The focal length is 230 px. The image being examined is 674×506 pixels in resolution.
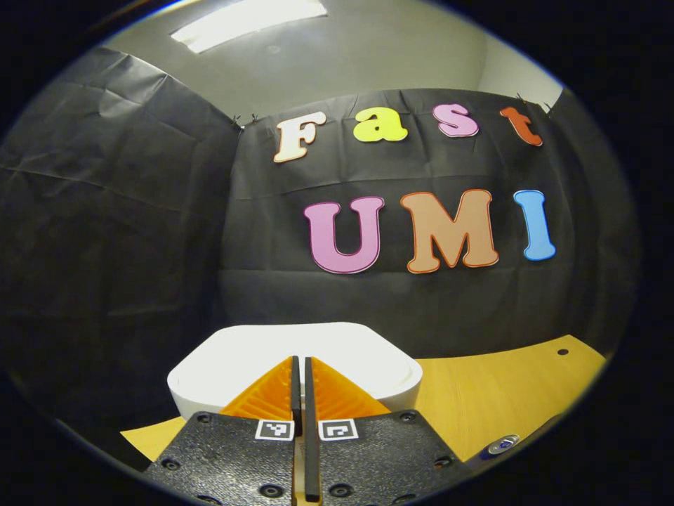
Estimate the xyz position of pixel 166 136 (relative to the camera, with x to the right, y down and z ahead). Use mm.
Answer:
(-574, -476, 503)

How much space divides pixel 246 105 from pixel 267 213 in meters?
1.454

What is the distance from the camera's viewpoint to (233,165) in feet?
3.161

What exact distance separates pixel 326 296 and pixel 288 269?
0.196 metres

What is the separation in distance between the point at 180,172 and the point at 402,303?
3.194ft

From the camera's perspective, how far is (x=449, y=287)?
0.707 m

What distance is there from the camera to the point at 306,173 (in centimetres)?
88.1

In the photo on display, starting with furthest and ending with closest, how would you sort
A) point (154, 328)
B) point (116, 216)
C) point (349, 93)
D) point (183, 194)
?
point (349, 93), point (183, 194), point (154, 328), point (116, 216)

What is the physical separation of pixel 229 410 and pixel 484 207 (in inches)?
33.73

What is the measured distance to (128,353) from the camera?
35.2 cm

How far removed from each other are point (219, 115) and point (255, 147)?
290 millimetres

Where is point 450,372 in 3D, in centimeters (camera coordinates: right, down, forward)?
(34.0, 37.8, 49.0)

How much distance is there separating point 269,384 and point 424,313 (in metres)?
0.740

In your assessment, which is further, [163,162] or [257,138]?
[257,138]

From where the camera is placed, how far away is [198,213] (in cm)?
72.7

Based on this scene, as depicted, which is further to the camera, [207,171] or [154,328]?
[207,171]

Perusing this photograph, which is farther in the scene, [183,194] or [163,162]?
[183,194]

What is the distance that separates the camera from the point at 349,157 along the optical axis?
0.828 meters

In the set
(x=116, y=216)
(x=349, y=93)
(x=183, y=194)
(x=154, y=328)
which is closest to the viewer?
(x=116, y=216)

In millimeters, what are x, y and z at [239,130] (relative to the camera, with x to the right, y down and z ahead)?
(-519, -793, 986)

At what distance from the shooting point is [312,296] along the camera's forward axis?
0.830 meters

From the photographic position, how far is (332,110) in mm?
865

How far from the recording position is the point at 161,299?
526mm
